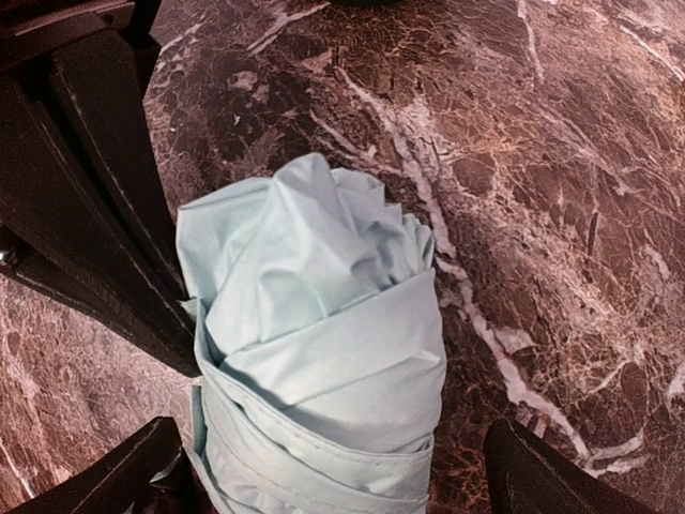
Query: camera to the surface at (166, 73) distance pls
[mm] Leave out the unit.
Result: 171
Query: From the camera, how far is the surface at (478, 56) in mm? Leave out the unit.
Result: 133
Query: depth of the surface at (183, 332)
[mm] Leave out the unit.
Result: 74
Query: How much further from the lens than the surface at (380, 246) is the surface at (501, 48) in mm? Leave out the unit.
Result: 59
Query: Estimate depth: the surface at (507, 132). [mm] Leave out the unit.
Result: 123
